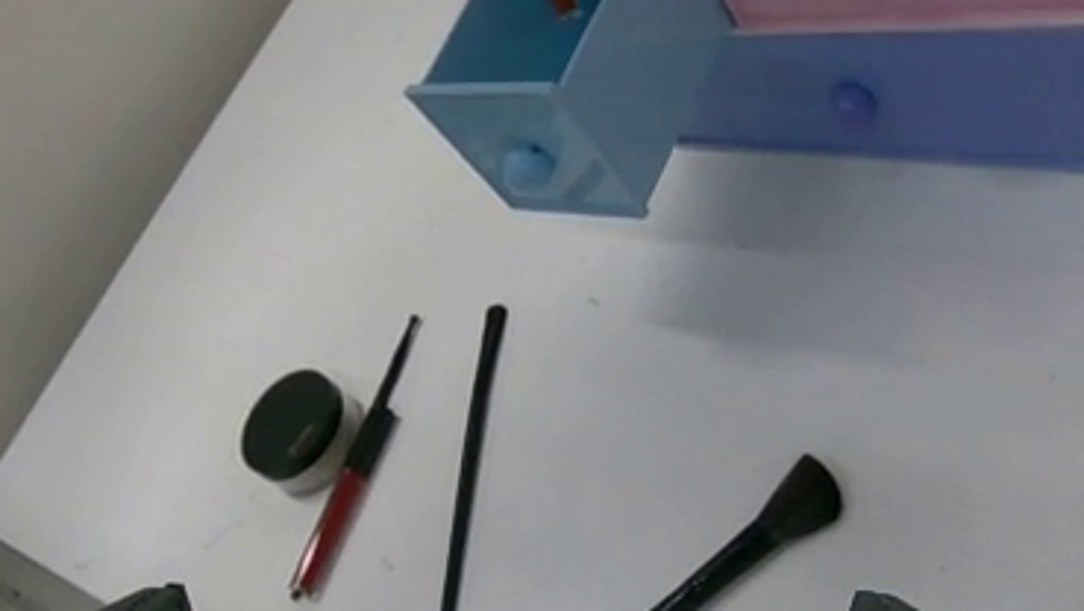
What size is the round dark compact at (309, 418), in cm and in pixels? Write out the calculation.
True size: about 6.0 cm
Edge pixels: (269, 481), (332, 382)
Apparent size = sqrt((332 - 269)^2 + (481 - 382)^2) = 117 px
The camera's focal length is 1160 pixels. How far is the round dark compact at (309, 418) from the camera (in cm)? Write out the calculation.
Depth = focal length * true size / apparent size = 1160 * 6.0 / 117 = 59.5 cm
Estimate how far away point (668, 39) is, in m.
0.44
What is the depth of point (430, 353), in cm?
60.6
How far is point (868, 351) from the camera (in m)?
0.47
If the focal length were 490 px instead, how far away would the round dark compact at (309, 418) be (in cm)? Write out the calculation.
Depth = focal length * true size / apparent size = 490 * 6.0 / 117 = 25.1 cm
